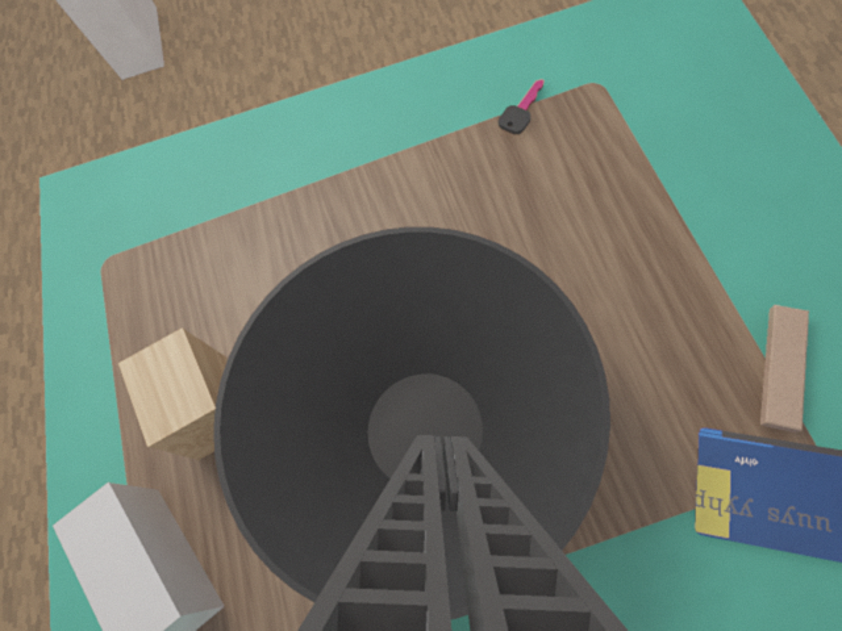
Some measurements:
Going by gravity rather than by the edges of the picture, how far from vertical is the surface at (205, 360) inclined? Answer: 0 deg
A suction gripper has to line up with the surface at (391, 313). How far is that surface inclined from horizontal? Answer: 52 deg
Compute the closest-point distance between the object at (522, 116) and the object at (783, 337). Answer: 18.4 centimetres
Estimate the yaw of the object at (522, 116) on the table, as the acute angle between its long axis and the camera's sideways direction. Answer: 56 deg
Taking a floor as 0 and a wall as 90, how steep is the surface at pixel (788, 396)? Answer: 0 deg
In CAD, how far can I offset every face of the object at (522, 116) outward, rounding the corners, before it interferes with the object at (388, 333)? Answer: 13.6 centimetres
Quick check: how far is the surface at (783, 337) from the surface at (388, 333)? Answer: 21.0 centimetres
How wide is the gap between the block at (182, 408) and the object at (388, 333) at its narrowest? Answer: 2.2 centimetres
